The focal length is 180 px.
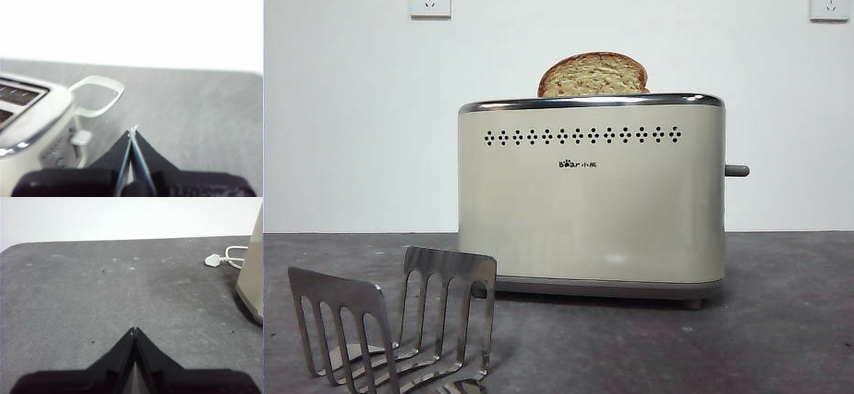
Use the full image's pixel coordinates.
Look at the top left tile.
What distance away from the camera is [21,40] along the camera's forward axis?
2.514 feet

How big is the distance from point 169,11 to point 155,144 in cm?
44.1

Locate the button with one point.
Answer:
[81, 137]

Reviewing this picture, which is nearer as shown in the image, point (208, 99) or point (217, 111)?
point (217, 111)

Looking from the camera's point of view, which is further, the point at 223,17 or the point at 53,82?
the point at 53,82

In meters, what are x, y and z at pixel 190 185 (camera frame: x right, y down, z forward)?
(0.016, 0.025, 0.054)

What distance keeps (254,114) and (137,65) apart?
0.445 m

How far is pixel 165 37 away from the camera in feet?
2.217

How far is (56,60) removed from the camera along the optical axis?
79.8 cm

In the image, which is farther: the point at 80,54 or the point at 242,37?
the point at 80,54

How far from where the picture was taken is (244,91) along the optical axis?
0.620 m

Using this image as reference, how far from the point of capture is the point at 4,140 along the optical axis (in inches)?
8.88

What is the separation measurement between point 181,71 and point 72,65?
0.441 m

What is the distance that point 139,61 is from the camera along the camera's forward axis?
753mm

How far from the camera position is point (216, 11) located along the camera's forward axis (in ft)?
1.961

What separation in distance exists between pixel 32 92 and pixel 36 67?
0.503m

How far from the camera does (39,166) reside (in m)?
0.252

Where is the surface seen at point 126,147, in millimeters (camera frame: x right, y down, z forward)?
(-5, 28, 101)
